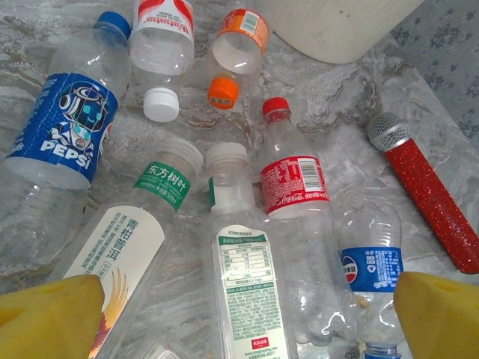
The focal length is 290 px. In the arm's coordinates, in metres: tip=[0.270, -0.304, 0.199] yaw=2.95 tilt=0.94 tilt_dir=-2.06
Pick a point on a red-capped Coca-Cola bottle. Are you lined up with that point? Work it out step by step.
Red-capped Coca-Cola bottle: pixel (296, 198)
Going straight down, the gripper lands at: (167, 304)
Error right in the image ~ 0.096 m
Error up in the image ~ 0.089 m
Image right, in the arm's axes = (cos(yaw), sin(yaw)) = (cos(2.95), sin(2.95)) = (-0.982, 0.190)
Image up, in the arm's axes = (-sin(yaw), cos(yaw)) = (-0.190, -0.982)
Move = error right * image right + error up * image up = 0.096 * (-0.982, 0.190) + 0.089 * (-0.190, -0.982) = (-0.111, -0.069) m
New position = tip + move = (0.270, -0.304) + (-0.111, -0.069) = (0.159, -0.373) m
Distance to move = sqrt((-0.111)**2 + (-0.069)**2) = 0.131 m
Lined up (within 0.02 m)? 0.131 >= 0.02, so no
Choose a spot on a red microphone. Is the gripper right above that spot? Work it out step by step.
Red microphone: pixel (388, 131)
Going straight down, the gripper lands at: (167, 304)
Error right in the image ~ 0.244 m
Error up in the image ~ 0.205 m
Image right, in the arm's axes = (cos(yaw), sin(yaw)) = (cos(2.95), sin(2.95)) = (-0.982, 0.190)
Image up, in the arm's axes = (-sin(yaw), cos(yaw)) = (-0.190, -0.982)
Move = error right * image right + error up * image up = 0.244 * (-0.982, 0.190) + 0.205 * (-0.190, -0.982) = (-0.279, -0.155) m
New position = tip + move = (0.270, -0.304) + (-0.279, -0.155) = (-0.009, -0.459) m
Distance to move = sqrt((-0.279)**2 + (-0.155)**2) = 0.319 m
Lined up (within 0.02 m)? 0.319 >= 0.02, so no
